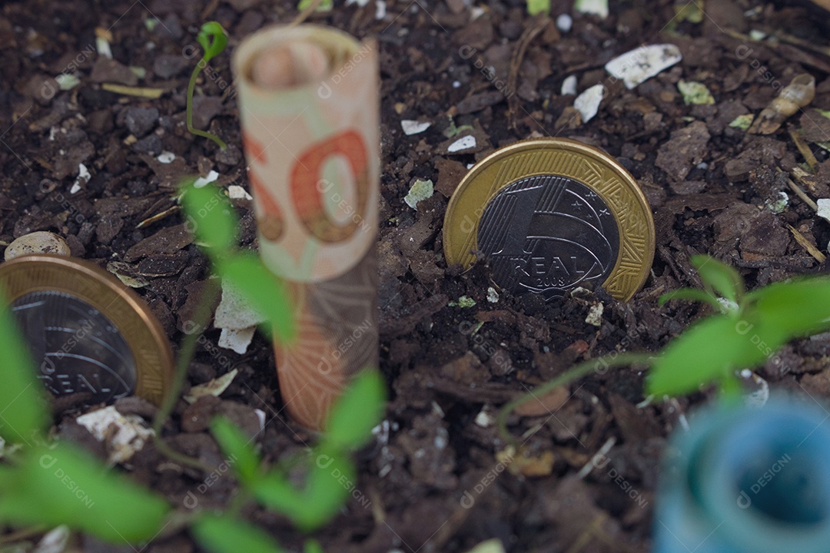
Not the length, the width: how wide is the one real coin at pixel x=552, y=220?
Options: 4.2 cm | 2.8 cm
2.8 cm
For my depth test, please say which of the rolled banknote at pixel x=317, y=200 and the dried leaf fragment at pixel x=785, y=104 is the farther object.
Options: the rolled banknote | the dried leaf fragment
the dried leaf fragment
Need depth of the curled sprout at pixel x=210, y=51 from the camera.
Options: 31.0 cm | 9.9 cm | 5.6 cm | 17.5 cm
17.5 cm
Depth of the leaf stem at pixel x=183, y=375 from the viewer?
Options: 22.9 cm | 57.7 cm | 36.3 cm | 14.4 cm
14.4 cm
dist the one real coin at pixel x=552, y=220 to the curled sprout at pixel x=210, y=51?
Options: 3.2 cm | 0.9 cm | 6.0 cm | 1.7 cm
6.0 cm
